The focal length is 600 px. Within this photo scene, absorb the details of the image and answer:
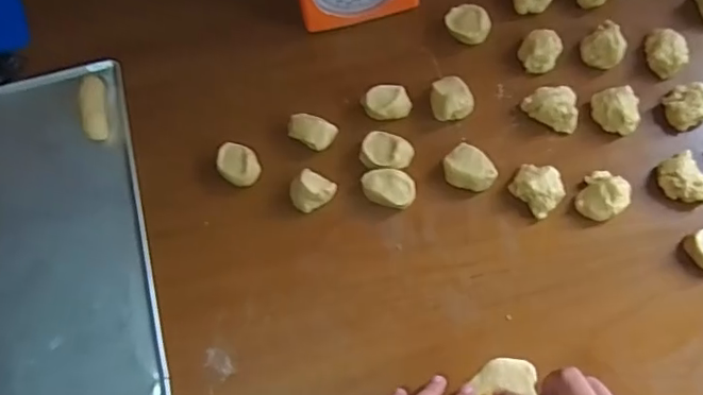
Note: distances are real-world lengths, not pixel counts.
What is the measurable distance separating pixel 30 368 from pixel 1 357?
3.1 centimetres

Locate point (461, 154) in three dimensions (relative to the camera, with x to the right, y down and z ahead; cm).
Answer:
(10.5, -4.1, 56.4)

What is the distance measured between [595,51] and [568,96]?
6.1cm

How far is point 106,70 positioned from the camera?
2.112 ft

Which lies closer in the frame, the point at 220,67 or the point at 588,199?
the point at 588,199

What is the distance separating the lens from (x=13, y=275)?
0.593 metres

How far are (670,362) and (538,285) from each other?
0.129 meters

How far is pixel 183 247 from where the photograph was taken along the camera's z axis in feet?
1.903

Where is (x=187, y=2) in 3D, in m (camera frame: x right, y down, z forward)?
(-0.174, -0.209, 0.658)

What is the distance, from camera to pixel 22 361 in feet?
1.864

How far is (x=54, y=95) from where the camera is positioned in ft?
2.065

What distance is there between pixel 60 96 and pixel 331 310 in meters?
0.350

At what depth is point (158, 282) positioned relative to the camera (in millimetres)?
572

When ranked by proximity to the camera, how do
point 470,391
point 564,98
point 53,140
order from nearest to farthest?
point 470,391 → point 564,98 → point 53,140

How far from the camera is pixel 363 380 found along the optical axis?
0.537m

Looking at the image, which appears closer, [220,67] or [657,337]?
[657,337]

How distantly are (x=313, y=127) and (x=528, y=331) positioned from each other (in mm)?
277

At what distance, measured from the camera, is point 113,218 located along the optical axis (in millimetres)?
593

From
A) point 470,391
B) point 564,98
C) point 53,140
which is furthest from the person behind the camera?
point 53,140

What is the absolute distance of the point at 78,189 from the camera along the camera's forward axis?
2.006ft

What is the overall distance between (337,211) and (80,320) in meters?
0.256

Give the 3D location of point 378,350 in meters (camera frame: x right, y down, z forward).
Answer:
(0.025, 0.140, 0.543)

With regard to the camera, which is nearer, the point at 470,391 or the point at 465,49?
the point at 470,391
